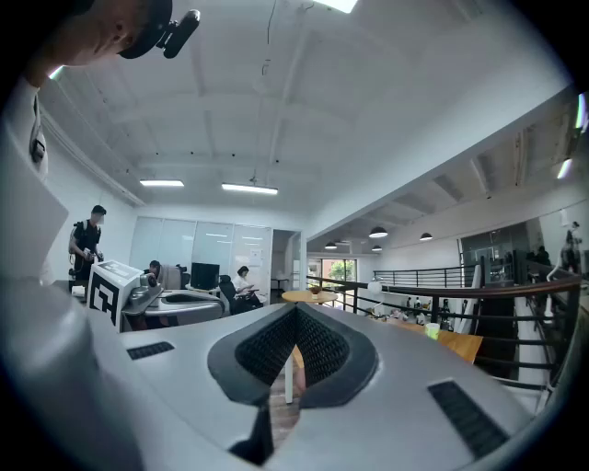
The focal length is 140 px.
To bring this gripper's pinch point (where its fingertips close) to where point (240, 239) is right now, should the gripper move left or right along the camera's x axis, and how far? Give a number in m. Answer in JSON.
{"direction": "left", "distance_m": 1.549}

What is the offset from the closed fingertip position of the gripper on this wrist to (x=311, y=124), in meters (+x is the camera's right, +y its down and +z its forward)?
(0.308, -2.135, 2.109)

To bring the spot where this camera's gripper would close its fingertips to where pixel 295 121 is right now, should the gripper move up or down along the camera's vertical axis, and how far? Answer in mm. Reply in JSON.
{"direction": "up", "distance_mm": 2154}

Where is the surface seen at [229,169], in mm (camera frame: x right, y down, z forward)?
(-1740, -1719, 3276)

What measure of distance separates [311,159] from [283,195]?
1.560m

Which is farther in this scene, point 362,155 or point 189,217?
point 189,217

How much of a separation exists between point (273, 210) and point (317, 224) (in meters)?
1.409

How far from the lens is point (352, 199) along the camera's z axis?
2295 mm

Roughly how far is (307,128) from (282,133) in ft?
1.668

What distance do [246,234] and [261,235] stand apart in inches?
17.88

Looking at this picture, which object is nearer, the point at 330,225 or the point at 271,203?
the point at 330,225

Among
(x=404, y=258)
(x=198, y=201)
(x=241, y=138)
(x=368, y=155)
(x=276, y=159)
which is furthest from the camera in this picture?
(x=404, y=258)

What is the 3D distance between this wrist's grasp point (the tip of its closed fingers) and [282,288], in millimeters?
6104

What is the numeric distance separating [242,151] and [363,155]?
2594mm

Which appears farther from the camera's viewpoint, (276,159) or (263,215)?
(263,215)

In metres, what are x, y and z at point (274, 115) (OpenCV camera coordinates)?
(-0.374, -2.141, 2.029)

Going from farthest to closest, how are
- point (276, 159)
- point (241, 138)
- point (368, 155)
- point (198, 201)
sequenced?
1. point (198, 201)
2. point (276, 159)
3. point (241, 138)
4. point (368, 155)

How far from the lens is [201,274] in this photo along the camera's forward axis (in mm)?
2338

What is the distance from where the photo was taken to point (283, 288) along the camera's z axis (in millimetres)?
5650

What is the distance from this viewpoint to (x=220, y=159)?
118.01 inches

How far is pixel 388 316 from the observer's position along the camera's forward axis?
1.042 metres

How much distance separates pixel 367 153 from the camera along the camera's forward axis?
1.916 m

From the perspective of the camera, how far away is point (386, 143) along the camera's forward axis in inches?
59.73

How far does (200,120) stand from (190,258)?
131.78 inches

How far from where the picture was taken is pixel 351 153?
7.627ft

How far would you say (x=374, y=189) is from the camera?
1.806 meters

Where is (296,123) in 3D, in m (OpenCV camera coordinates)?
(0.023, -2.089, 2.207)
